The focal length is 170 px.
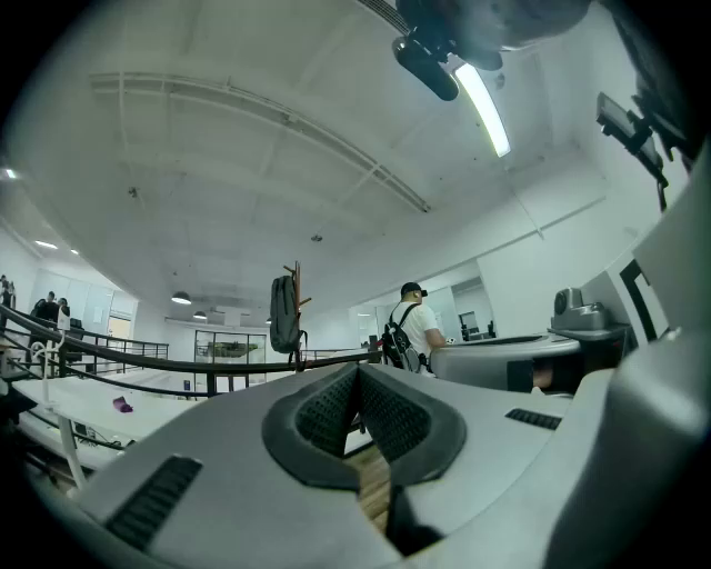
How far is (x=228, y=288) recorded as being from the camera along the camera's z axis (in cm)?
535.6

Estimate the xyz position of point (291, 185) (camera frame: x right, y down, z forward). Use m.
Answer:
(-1.040, -1.604, 2.434)

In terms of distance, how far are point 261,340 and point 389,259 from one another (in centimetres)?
620.5

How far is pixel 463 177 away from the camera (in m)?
2.35

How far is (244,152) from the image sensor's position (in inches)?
68.75

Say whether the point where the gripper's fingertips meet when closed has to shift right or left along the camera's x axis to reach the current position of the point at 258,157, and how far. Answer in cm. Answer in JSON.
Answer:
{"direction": "left", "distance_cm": 138.3}

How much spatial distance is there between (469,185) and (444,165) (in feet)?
2.14

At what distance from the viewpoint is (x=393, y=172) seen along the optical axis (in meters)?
2.26

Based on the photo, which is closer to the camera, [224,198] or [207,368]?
[207,368]

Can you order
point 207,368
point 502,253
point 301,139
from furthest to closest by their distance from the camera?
point 502,253
point 301,139
point 207,368

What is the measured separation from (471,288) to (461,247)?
215.6 cm

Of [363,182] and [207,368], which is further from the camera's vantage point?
[363,182]

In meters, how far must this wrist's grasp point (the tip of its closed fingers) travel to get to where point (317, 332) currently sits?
6.79

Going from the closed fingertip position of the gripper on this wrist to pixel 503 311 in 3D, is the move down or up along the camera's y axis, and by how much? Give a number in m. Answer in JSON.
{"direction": "down", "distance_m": 0.369}

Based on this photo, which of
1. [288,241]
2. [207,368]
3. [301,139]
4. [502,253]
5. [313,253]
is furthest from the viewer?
[313,253]

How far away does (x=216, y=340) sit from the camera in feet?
16.79

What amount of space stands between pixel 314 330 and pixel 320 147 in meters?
6.19

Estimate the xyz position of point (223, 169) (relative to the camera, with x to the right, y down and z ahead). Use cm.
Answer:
(-199.5, -172.5, 187.4)

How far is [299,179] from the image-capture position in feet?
7.74

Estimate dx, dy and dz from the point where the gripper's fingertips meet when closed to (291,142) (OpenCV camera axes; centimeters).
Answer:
(-84.8, -190.9, 165.5)

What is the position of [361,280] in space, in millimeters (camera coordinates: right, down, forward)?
(172, -52, 4386)

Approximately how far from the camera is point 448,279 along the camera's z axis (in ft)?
11.95

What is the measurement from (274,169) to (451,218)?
3.07 m

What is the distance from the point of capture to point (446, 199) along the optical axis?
8.986ft

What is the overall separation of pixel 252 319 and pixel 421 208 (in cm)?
697.5

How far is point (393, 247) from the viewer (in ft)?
12.15
